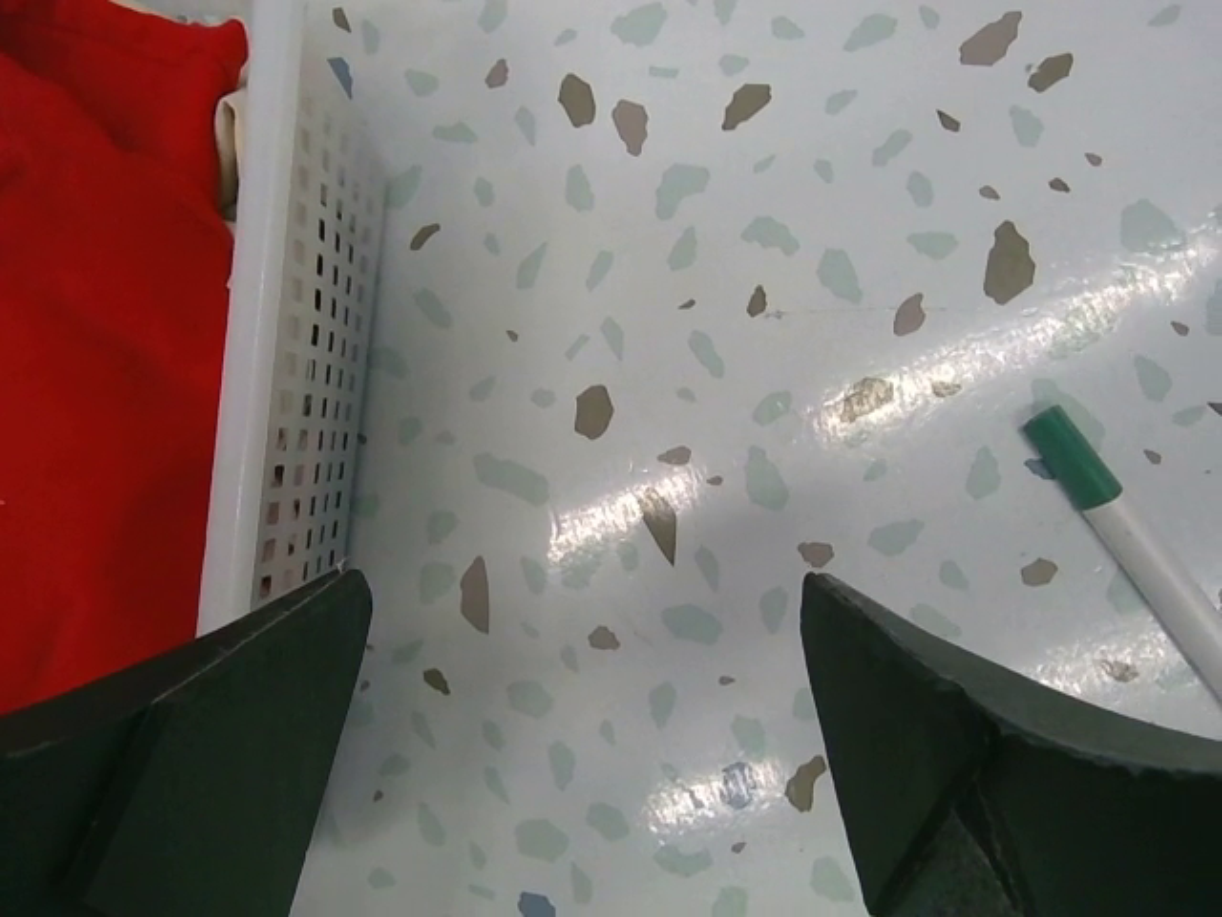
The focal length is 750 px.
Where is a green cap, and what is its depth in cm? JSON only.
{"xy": [1058, 440], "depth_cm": 21.8}
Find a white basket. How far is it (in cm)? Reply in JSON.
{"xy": [302, 287], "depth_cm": 21.0}
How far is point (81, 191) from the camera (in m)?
0.163
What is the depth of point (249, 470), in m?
0.176
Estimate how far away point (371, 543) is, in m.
0.286
